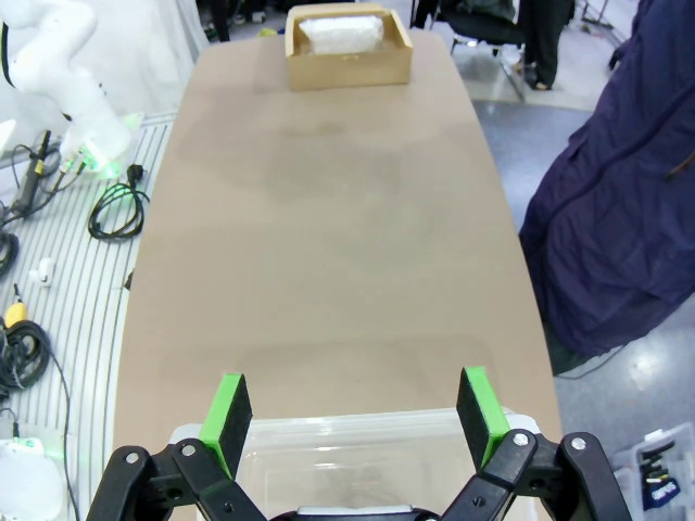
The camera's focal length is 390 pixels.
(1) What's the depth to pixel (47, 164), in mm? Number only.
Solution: 863
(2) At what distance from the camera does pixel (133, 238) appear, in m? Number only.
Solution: 0.75
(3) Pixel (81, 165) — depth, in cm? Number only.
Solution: 78
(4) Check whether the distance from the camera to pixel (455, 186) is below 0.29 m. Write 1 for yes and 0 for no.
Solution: 0
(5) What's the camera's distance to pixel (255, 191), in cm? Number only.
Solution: 62
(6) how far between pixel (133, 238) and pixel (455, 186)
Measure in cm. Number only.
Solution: 64
